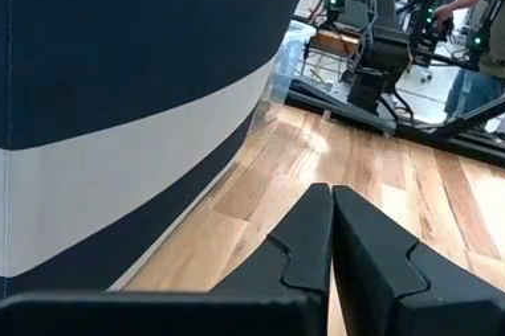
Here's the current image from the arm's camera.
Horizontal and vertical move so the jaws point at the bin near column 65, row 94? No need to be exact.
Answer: 4 in to the left and 1 in up in the end effector's frame.
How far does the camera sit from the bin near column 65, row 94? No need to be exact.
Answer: 6 in or so.
